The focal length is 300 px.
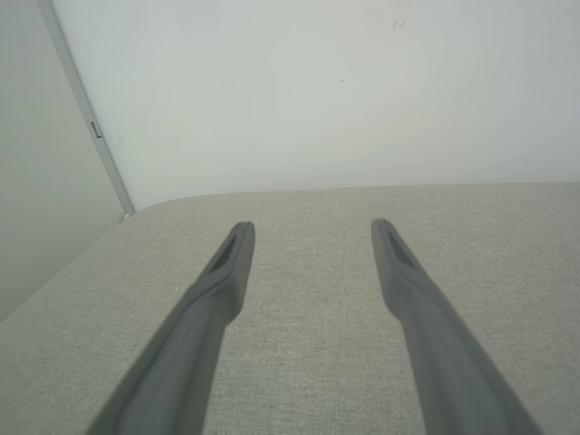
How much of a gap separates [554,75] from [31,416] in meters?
0.85

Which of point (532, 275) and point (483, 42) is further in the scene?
point (483, 42)

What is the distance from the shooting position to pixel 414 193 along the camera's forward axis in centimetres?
44.2

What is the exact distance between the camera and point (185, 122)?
2.265 ft

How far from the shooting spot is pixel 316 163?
67.8cm

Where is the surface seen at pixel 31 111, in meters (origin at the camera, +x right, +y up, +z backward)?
(-0.478, 0.197, -0.580)

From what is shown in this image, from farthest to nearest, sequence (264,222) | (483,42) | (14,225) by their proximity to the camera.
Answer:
(14,225), (483,42), (264,222)

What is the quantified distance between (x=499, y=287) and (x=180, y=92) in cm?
67.8

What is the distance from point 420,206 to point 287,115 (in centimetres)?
36.6

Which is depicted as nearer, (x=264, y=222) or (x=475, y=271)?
(x=475, y=271)

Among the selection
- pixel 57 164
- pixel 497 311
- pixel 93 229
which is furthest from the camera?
pixel 93 229

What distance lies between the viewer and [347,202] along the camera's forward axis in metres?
0.44

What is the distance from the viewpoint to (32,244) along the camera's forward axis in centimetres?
59.0

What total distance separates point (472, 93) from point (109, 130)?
0.81 meters

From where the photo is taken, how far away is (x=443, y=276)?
10.72 inches

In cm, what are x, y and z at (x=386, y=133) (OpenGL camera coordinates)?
(20.6, 18.0, -61.0)

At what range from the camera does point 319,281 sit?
297 mm

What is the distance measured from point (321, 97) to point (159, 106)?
360 millimetres

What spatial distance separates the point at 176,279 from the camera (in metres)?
0.34

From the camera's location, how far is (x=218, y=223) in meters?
0.44

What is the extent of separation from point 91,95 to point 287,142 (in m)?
0.45

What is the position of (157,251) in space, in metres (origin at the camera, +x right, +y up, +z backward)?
(-0.166, -0.043, -0.399)
